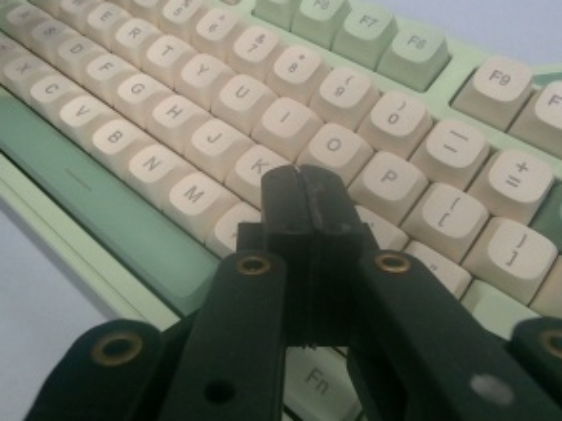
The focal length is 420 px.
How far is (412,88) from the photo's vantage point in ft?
0.457

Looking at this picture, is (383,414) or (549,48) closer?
(383,414)

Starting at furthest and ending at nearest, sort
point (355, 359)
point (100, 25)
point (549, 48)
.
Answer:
point (549, 48) > point (100, 25) > point (355, 359)

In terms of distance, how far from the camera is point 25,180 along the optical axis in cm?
13.9

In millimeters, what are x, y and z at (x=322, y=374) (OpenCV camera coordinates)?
(10, 38, 98)

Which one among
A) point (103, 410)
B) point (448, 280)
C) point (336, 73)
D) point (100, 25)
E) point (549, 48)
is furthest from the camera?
point (549, 48)

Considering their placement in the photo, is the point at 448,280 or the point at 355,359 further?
the point at 448,280

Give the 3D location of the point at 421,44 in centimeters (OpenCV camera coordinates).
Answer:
(4.6, -5.4, 13.5)

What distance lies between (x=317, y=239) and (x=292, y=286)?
1.1cm

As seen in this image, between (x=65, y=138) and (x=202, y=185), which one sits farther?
(x=65, y=138)

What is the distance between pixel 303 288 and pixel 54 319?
0.101 meters

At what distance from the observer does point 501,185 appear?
113 mm

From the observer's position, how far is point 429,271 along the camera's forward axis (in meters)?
0.070

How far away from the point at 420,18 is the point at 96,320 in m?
0.193

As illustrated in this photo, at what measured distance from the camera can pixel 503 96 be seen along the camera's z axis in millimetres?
124

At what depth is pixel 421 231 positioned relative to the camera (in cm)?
11.4

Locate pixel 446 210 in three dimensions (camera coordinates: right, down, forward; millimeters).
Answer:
(45, 0, 113)

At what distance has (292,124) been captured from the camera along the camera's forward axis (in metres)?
0.131

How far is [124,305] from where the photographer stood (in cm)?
11.6

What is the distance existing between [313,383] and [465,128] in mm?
82

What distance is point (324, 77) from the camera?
0.139 m

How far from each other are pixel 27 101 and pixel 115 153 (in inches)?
2.05

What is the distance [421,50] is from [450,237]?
6.3 cm
